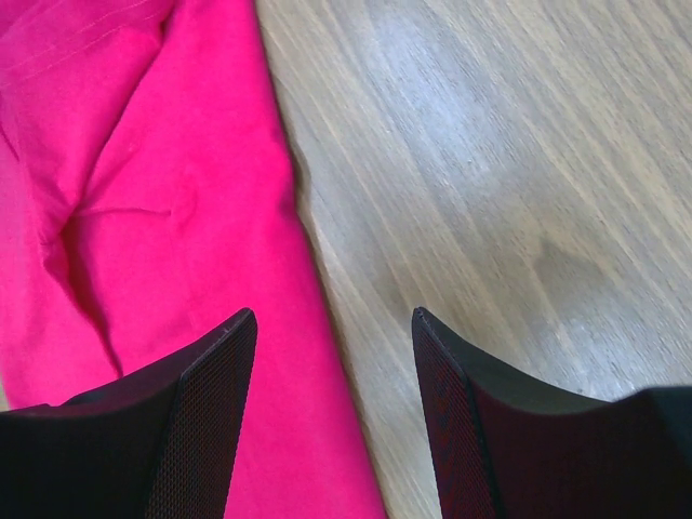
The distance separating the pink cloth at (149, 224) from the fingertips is 15.0 centimetres.
